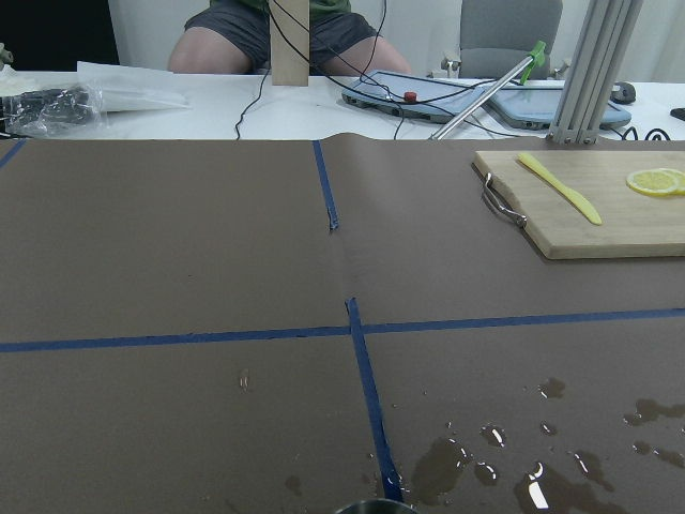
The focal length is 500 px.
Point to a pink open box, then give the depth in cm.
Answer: I don't see any pink open box in this image.
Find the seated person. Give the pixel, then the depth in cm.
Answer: (x=238, y=34), 140.5 cm
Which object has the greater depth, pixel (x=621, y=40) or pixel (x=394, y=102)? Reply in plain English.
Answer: Comparing how far pixel (x=621, y=40) and pixel (x=394, y=102) are from the camera, the farther is pixel (x=394, y=102).
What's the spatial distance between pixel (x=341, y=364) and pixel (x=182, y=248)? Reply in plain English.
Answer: Going straight from pixel (x=341, y=364) to pixel (x=182, y=248) covers 21.4 cm.
